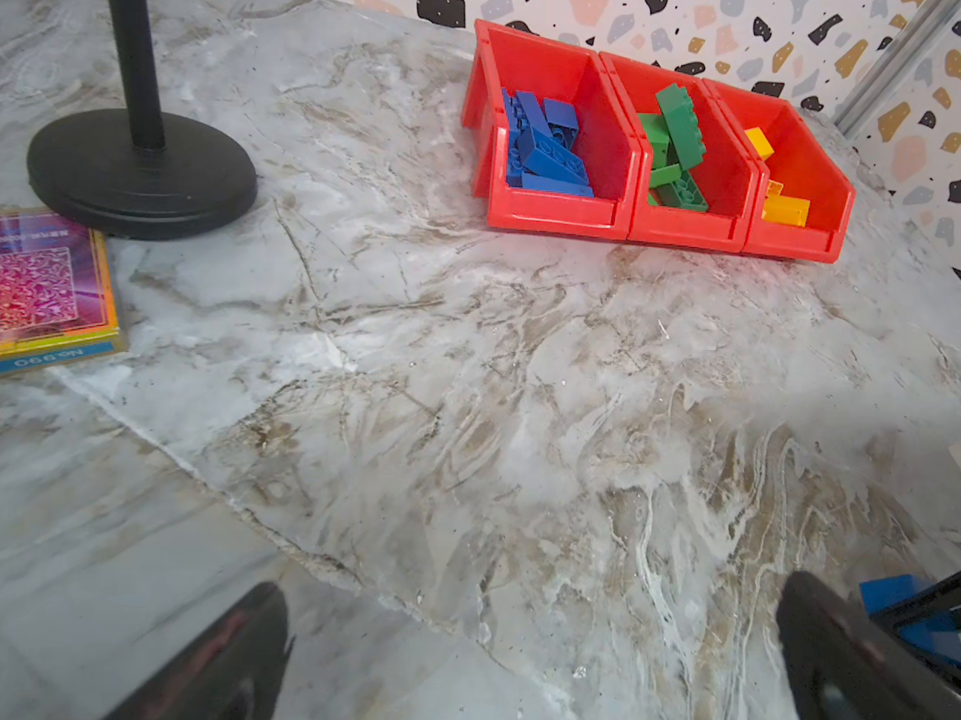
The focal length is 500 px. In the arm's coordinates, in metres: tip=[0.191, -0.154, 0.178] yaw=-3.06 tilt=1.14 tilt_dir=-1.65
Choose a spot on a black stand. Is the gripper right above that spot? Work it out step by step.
Black stand: pixel (136, 171)
Spot straight below the gripper: (403, 687)
Gap right in the image: about -0.189 m
Gap up in the image: about 0.229 m
Image right, in the arm's axes = (cos(yaw), sin(yaw)) = (cos(-3.06), sin(-3.06)) = (-0.997, -0.082)
Image up, in the arm's axes = (-sin(yaw), cos(yaw)) = (0.082, -0.997)
Move = gap right * image right + gap up * image up = -0.189 * (-0.997, -0.082) + 0.229 * (0.082, -0.997) = (0.207, -0.213) m
Goal = tip + move = (0.191, -0.154) + (0.207, -0.213) = (0.398, -0.367) m
Distance to move = sqrt(0.207^2 + (-0.213)^2) = 0.297 m
Lined up (within 0.02 m)? 0.297 >= 0.02, so no
